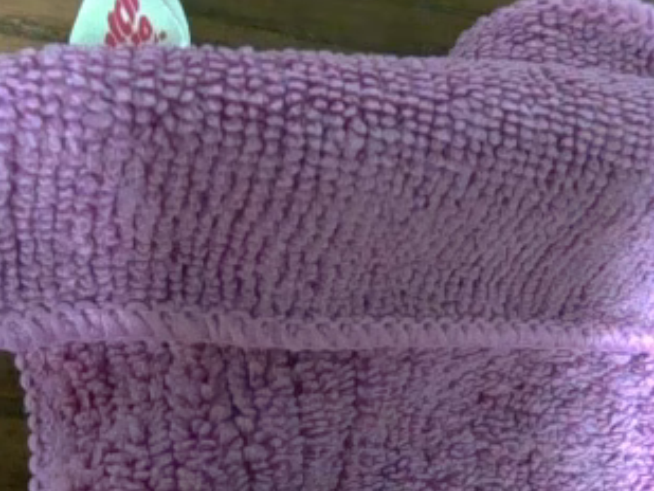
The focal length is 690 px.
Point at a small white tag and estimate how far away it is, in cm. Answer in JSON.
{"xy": [130, 1], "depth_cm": 8.7}
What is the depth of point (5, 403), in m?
0.085
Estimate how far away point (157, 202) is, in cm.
7.6
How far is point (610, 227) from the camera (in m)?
0.093
